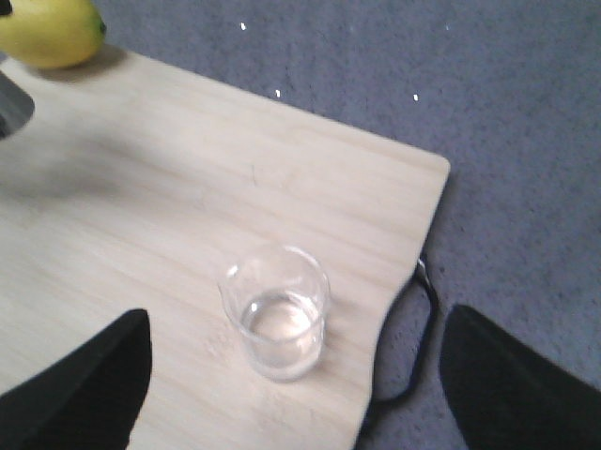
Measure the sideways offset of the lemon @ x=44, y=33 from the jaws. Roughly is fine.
19 cm left
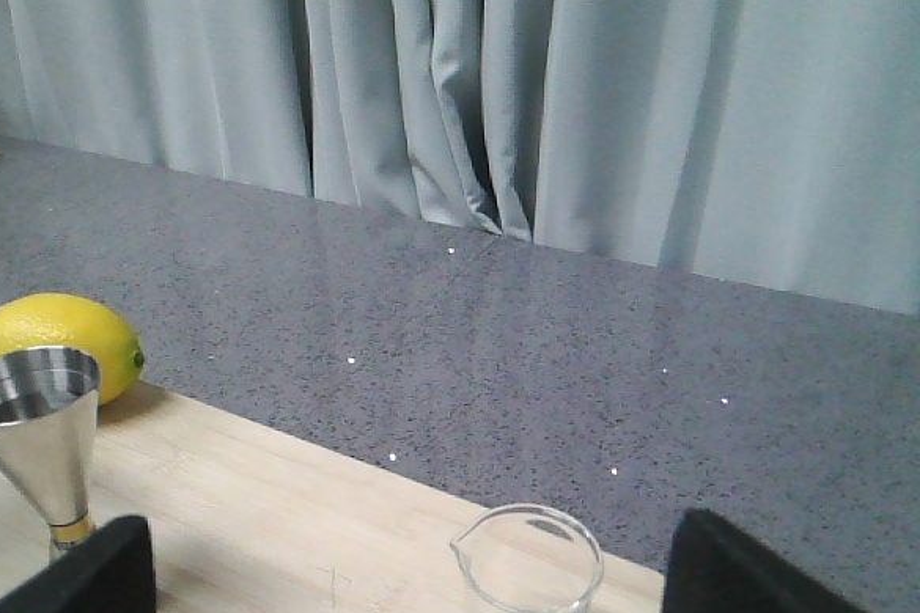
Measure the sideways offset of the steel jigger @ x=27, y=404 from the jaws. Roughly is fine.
13 cm left
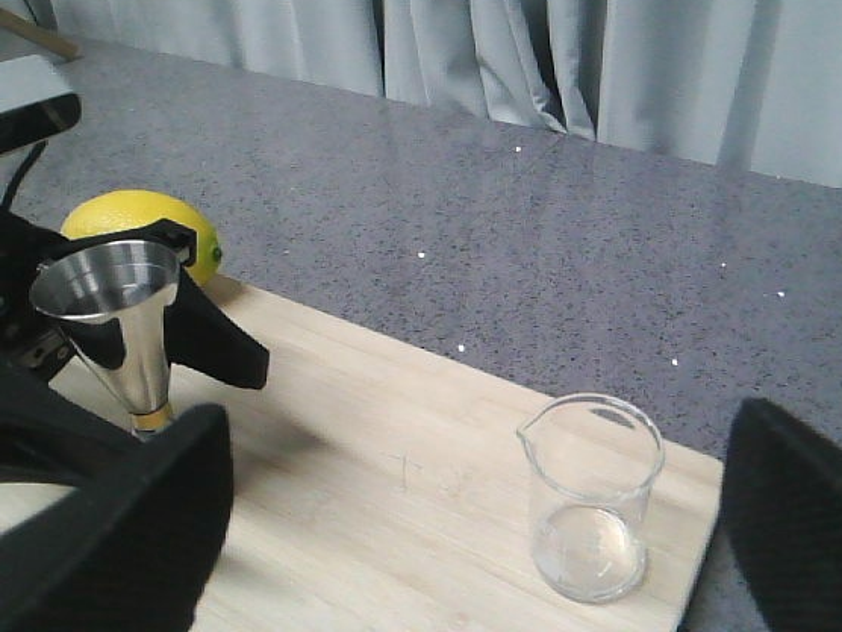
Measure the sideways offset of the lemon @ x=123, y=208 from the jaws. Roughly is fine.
19 cm left
